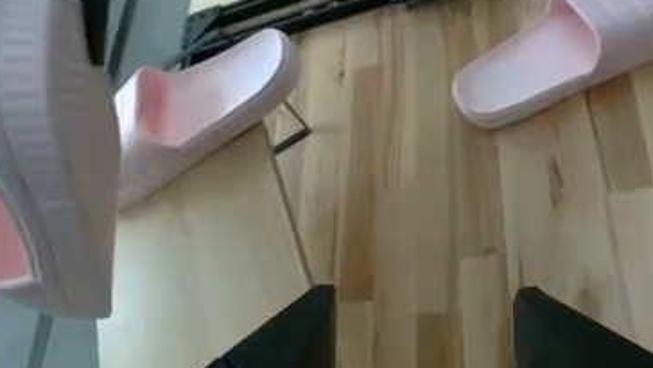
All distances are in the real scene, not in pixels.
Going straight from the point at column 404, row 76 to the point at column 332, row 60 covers 110 millimeters.
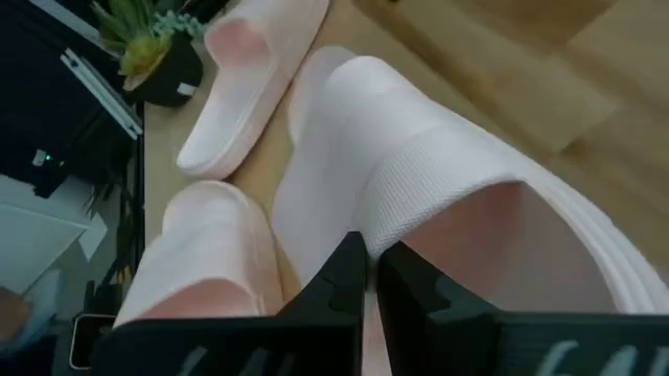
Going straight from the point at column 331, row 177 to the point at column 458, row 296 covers 80 millimeters.
